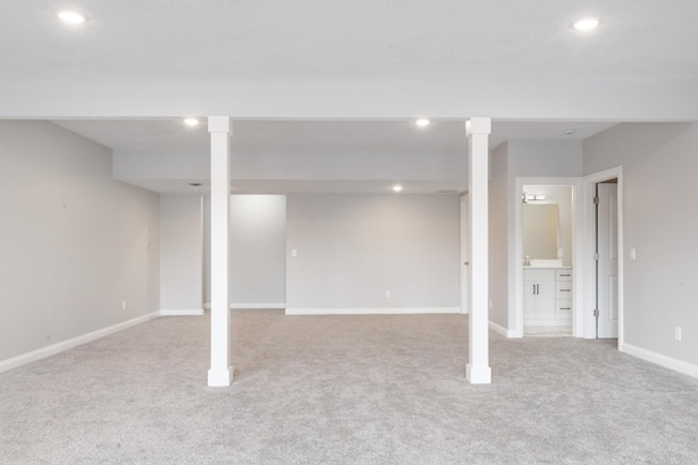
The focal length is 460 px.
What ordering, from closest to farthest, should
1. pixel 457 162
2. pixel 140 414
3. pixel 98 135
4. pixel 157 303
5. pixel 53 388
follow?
pixel 140 414 → pixel 53 388 → pixel 98 135 → pixel 457 162 → pixel 157 303

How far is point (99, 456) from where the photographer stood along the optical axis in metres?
2.48

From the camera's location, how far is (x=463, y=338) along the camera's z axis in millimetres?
5846

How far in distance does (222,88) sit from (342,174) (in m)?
2.74

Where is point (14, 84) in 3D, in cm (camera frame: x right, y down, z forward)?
(-273, -120, 384)

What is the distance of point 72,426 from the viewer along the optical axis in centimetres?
294

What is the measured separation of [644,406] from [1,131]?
5861mm

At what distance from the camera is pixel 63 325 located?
5.21 meters

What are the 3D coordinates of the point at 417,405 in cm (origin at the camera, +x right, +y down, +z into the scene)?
(50, 125, 329)

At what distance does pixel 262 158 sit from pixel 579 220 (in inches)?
167

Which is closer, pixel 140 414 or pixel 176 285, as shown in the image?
pixel 140 414

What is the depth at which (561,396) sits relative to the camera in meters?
3.46

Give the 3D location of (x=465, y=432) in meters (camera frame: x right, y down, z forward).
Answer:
(0.72, 1.23, 2.79)

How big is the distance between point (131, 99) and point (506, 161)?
14.3 feet

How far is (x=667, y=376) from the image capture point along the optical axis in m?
3.97

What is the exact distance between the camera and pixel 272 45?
126 inches

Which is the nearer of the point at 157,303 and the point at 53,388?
the point at 53,388

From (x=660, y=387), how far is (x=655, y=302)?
112cm

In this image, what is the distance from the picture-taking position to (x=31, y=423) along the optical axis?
9.82 ft

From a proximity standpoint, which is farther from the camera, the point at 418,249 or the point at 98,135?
the point at 418,249

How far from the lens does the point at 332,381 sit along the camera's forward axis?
154 inches

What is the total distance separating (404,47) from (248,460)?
2763mm

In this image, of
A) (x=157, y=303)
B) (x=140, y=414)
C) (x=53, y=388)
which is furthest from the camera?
(x=157, y=303)
